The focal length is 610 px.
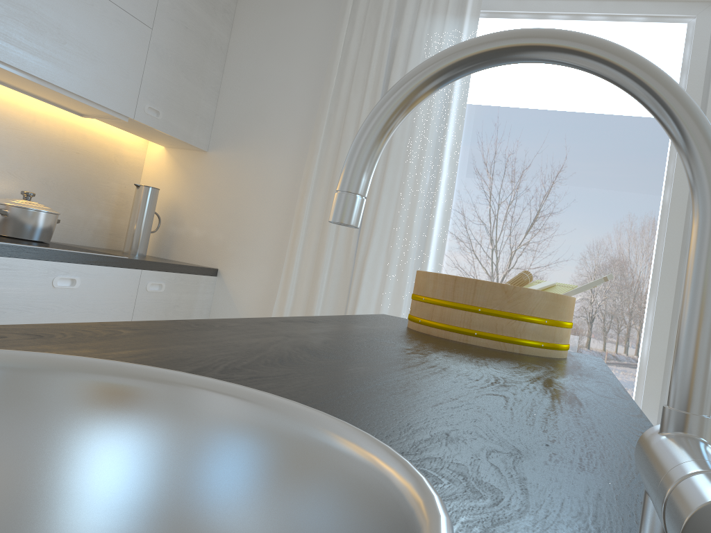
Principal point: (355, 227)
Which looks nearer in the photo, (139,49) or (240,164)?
(139,49)

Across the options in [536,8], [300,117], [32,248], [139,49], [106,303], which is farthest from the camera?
[300,117]

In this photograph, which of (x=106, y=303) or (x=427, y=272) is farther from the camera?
(x=106, y=303)

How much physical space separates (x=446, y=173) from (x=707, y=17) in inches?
50.4

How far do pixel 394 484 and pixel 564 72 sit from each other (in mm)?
2794

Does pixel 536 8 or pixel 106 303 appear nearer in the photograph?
pixel 106 303

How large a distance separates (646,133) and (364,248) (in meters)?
1.33

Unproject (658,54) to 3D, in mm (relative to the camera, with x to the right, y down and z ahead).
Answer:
(1336, -764, 2708)

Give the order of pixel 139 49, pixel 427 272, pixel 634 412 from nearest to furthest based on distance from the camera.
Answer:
pixel 634 412 → pixel 427 272 → pixel 139 49

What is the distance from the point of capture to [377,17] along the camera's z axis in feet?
9.81

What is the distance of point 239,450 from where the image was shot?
452 mm

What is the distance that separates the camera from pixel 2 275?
1970 millimetres

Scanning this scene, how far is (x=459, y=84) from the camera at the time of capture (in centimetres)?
284

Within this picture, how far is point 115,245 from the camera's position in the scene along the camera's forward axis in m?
3.28

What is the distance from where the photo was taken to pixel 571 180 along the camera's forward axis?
9.05 ft

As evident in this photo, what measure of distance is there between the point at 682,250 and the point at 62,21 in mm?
2640

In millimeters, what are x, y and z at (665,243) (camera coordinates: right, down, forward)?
(1299, 68, 2575)

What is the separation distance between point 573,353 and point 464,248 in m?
1.33

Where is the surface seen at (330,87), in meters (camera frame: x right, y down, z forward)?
(-0.12, -0.69, 3.01)

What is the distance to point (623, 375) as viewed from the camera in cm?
259

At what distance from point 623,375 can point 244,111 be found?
2216 mm

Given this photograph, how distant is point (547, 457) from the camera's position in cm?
44

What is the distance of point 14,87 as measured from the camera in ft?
8.01
